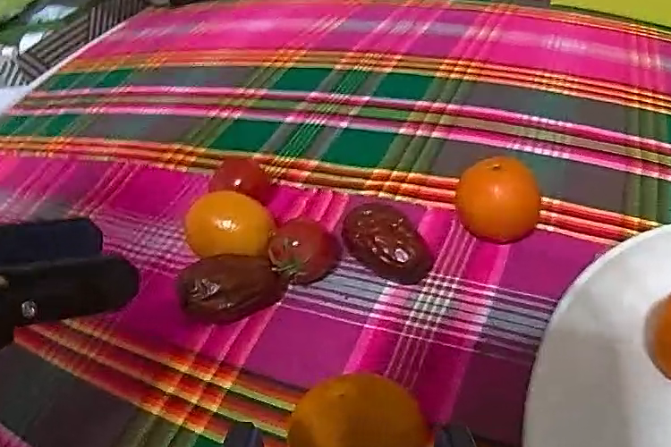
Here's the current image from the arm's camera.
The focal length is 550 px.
With fingers that open to 0.5 inches, is the small red tomato at (304, 250) narrow enough for the gripper to close around it?
=> No.
With respect to the small red tomato at (304, 250), what is the relative position of the tangerine at (354, 432) along the camera's left/right, up/down and forward/back axes?
=> Right by 0.7 inches, down by 2.2 inches, back by 2.7 inches.
